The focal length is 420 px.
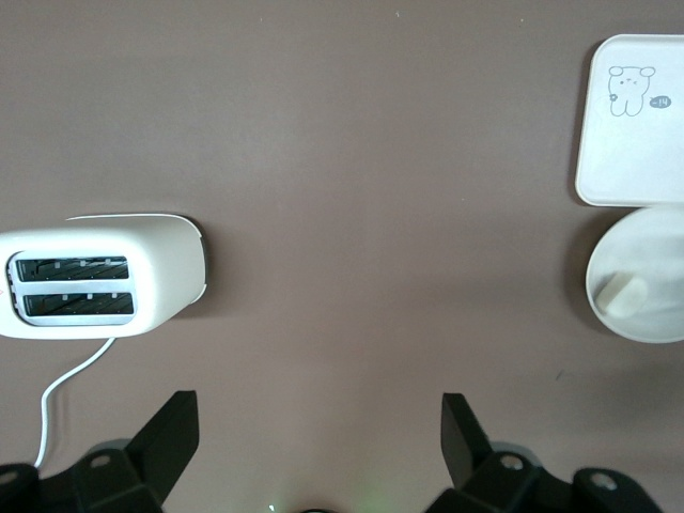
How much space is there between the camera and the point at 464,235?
1.963 feet

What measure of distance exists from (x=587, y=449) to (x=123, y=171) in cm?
83.3

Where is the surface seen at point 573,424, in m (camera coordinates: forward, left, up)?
(0.653, -0.363, -0.261)

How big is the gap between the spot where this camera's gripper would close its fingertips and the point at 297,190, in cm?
46.0

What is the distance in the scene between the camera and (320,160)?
1.909 ft

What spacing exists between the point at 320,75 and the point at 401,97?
0.375ft

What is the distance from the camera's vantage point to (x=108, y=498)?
8.6 centimetres

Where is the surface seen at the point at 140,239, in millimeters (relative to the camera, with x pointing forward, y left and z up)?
(460, 228, 24)

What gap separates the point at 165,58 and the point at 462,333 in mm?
577

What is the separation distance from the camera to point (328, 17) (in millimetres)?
545

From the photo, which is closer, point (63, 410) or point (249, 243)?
point (249, 243)

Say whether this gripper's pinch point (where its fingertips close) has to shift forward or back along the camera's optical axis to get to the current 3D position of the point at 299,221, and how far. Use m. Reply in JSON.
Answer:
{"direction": "forward", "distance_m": 0.435}

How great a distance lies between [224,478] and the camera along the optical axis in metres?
0.686

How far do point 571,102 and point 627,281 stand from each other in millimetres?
268

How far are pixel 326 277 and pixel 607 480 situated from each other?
1.734ft

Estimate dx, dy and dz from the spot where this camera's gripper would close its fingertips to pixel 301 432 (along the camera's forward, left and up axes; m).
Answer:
(0.501, 0.060, -0.214)

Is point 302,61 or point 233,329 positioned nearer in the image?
point 302,61

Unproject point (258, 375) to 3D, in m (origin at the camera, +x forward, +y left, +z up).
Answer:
(0.648, 0.137, -0.180)

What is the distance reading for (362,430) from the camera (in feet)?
2.173

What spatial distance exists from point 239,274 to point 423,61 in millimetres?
394

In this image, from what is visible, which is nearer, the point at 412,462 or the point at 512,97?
the point at 512,97

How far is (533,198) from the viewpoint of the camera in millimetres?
586

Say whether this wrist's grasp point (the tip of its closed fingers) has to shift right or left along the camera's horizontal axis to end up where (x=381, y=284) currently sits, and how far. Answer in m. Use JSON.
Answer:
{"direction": "right", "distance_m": 0.063}

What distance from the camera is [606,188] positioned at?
57.6 centimetres

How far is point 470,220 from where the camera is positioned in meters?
0.594
